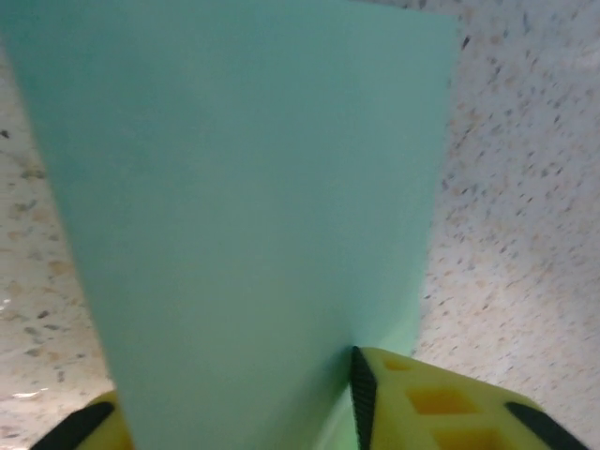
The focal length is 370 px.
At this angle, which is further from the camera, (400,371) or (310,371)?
(310,371)

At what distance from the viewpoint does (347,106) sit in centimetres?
9.7

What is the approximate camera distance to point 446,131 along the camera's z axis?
0.381 feet

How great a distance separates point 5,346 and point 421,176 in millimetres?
118

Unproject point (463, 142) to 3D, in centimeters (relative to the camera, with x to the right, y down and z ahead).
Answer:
(5.4, -2.8, 12.1)

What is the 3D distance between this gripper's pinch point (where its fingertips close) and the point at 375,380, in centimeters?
2.6

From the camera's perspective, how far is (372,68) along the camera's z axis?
0.096 meters

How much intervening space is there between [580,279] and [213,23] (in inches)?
8.59

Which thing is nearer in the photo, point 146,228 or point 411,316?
point 146,228

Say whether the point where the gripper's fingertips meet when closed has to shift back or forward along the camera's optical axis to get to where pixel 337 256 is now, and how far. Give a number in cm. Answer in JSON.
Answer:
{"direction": "forward", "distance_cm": 1.8}

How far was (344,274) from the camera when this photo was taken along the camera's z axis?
0.114 meters

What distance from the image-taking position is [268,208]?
0.096m

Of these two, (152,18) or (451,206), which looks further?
(451,206)

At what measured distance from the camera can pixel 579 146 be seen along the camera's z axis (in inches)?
6.01

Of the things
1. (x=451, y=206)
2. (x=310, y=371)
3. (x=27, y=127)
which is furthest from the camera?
(x=451, y=206)

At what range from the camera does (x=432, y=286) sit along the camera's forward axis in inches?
5.50

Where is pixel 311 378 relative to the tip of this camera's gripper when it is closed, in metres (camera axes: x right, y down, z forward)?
(0.002, 0.010, 0.016)

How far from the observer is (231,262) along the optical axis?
0.094m

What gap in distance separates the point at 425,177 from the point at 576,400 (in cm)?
24.9

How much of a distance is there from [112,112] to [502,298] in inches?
6.63

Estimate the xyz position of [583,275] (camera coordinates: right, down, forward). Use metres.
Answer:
(0.152, 0.025, 0.195)

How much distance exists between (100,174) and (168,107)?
0.020 metres

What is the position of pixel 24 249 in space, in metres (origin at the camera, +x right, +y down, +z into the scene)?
(-0.057, 0.004, 0.075)

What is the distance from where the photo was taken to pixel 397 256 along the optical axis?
12.4 cm

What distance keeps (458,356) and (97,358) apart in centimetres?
14.6

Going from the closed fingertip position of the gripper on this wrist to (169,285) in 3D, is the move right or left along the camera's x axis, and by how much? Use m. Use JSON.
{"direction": "left", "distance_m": 0.032}

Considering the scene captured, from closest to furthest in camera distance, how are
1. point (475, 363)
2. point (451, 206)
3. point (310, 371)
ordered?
point (310, 371) < point (451, 206) < point (475, 363)
